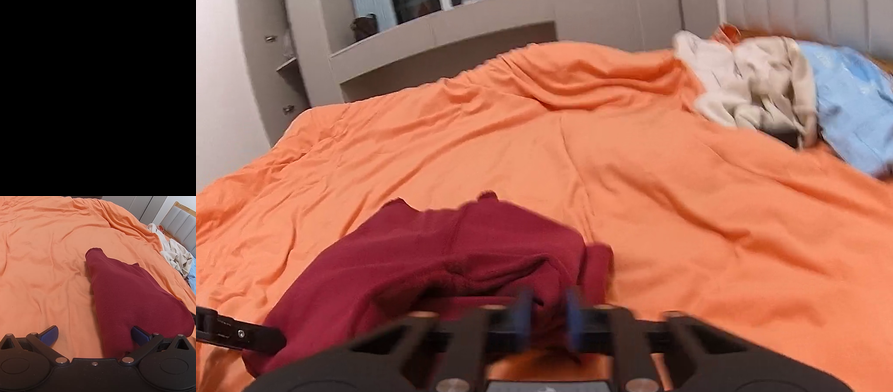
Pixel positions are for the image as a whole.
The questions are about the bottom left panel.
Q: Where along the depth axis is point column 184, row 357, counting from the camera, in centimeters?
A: roughly 4.9 centimeters
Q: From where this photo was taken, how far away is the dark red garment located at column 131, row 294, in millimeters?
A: roughly 184 millimeters
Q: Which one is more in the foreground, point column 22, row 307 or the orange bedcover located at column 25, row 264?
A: point column 22, row 307
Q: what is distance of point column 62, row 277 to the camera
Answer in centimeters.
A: roughly 26.4 centimeters
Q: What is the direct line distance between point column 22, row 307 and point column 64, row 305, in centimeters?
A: roughly 7.9 centimeters
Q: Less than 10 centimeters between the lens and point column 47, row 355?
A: yes
